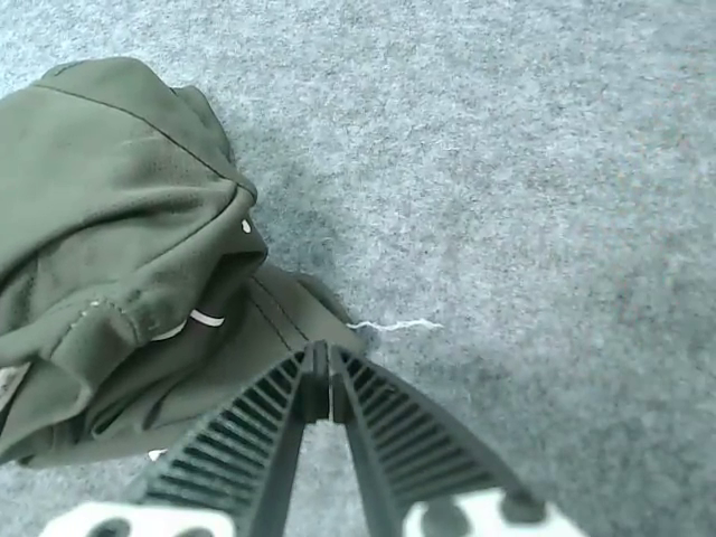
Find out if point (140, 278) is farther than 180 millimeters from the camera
No

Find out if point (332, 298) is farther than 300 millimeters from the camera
No

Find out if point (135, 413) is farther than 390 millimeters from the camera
No

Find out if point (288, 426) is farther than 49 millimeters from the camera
Yes

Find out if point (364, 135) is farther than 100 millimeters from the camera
Yes

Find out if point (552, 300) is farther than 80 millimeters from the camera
Yes

